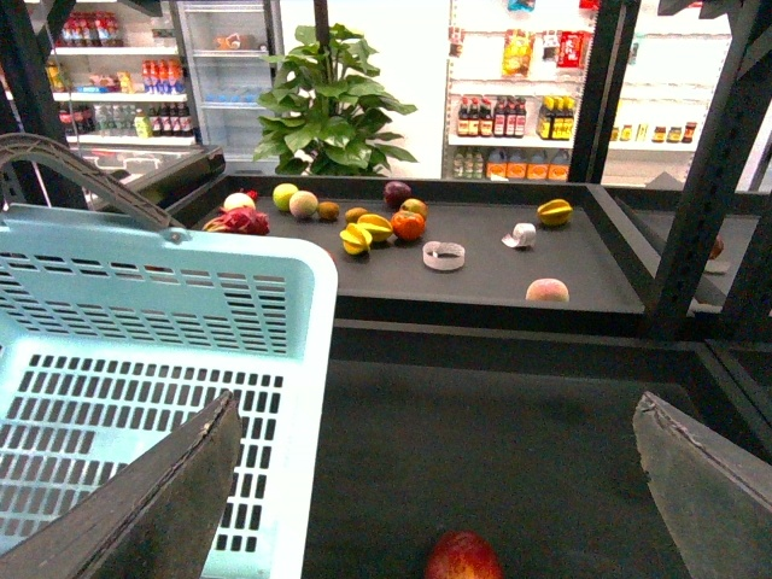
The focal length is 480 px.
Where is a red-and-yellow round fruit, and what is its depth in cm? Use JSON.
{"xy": [461, 557], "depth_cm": 46.9}
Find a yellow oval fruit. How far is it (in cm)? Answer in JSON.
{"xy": [375, 224], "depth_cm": 123.9}
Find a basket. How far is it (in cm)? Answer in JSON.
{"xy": [157, 265], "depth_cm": 38.7}
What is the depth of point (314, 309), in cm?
34.9
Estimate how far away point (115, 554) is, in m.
0.063
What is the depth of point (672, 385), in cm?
78.5
